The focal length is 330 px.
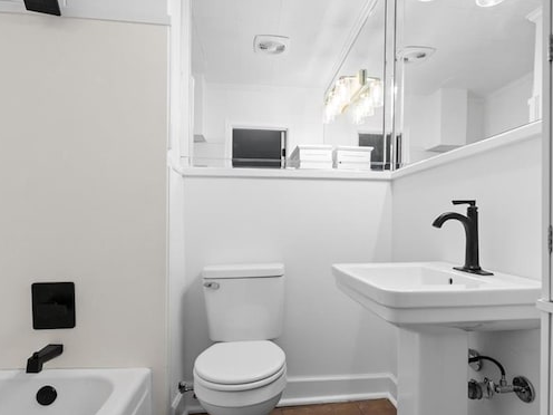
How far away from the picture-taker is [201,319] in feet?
5.88

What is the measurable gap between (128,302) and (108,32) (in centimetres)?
114

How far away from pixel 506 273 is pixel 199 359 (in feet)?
3.92

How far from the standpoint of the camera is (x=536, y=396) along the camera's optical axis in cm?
98

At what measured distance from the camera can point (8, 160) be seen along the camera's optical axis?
52.8 inches

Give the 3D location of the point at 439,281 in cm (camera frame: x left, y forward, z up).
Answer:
(-62, 121, -28)

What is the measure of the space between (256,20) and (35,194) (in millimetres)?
1675

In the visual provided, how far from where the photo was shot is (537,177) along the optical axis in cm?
99

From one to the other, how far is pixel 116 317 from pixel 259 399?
70cm

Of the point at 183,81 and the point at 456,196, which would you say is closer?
the point at 456,196

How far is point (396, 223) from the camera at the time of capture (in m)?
1.88

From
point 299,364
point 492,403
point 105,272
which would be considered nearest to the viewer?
point 492,403

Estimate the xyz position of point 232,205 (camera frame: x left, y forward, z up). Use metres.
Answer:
(0.25, 1.82, 0.01)

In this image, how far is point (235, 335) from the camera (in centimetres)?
161

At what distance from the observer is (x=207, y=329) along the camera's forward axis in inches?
69.1

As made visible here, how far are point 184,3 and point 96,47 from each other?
2.26 feet

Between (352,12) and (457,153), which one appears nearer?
(457,153)

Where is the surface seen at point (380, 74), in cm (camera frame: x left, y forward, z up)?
(-65, 207, 83)

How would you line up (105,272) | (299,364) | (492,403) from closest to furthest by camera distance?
1. (492,403)
2. (105,272)
3. (299,364)

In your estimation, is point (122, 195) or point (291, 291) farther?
point (291, 291)

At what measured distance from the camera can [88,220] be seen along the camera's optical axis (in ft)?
4.52

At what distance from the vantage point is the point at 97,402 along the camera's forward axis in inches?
49.3

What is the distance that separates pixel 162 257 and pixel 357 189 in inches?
44.7
